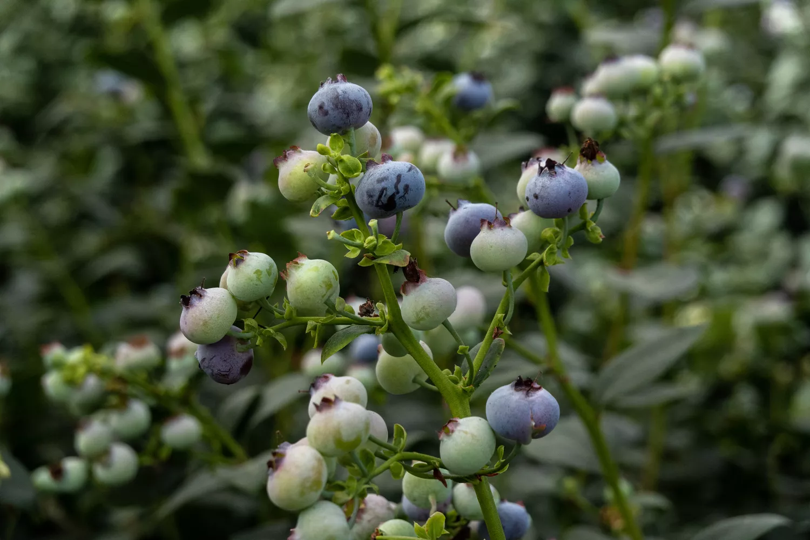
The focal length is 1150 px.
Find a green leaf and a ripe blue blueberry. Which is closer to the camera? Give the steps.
Green leaf: at (643, 363), depth ≈ 37.3 cm
Ripe blue blueberry: at (522, 411), depth ≈ 23.0 cm
Comparison: 23.0 < 37.3
Answer: ripe blue blueberry
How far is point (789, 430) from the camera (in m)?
0.460
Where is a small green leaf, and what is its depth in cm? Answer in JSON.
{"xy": [343, 339], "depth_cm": 24.0}
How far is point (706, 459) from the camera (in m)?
0.488
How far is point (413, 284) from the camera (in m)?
0.236
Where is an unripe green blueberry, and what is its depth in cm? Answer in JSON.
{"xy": [296, 477], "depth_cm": 22.9}
